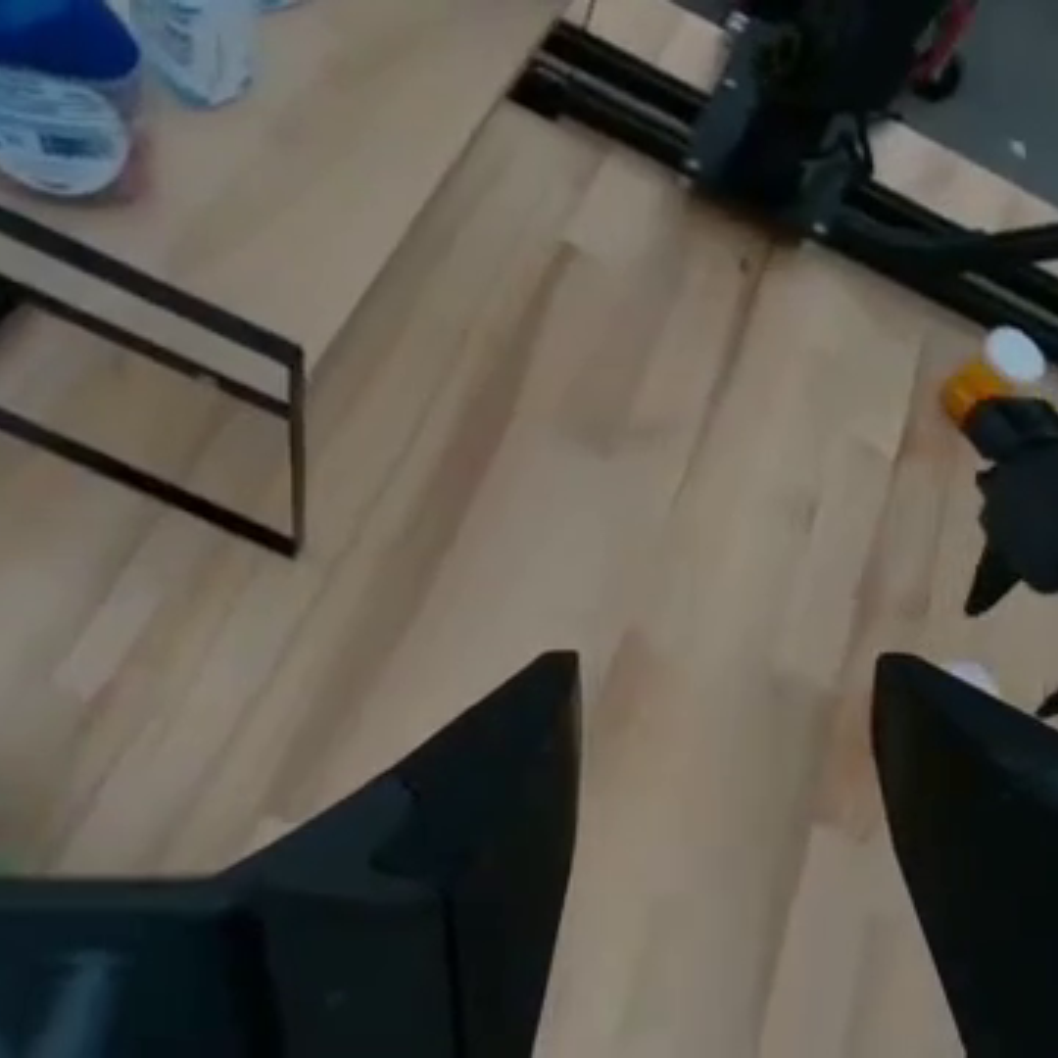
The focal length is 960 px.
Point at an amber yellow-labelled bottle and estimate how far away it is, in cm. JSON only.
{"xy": [1003, 371], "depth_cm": 67.0}
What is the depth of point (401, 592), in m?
0.53
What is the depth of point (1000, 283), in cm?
78.3
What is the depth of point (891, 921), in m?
0.54
